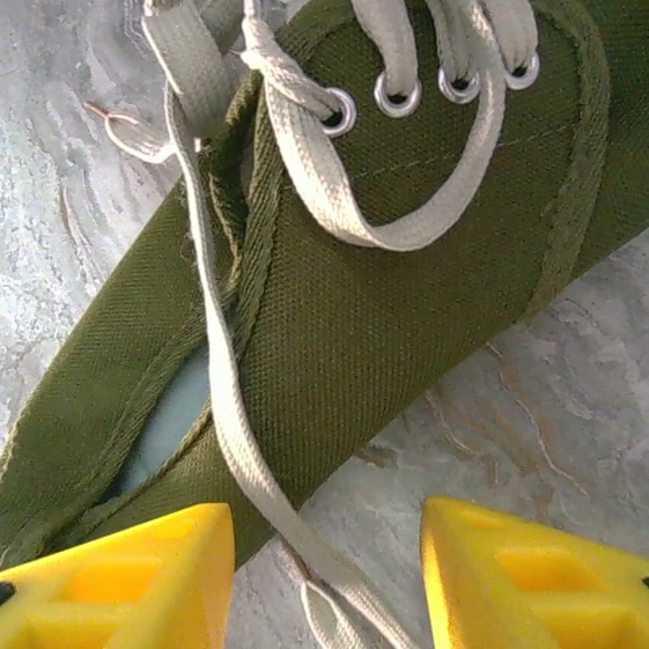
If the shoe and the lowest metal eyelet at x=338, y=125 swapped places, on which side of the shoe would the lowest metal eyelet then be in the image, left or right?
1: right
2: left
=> 1
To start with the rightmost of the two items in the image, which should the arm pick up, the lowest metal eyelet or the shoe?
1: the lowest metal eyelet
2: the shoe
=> 2
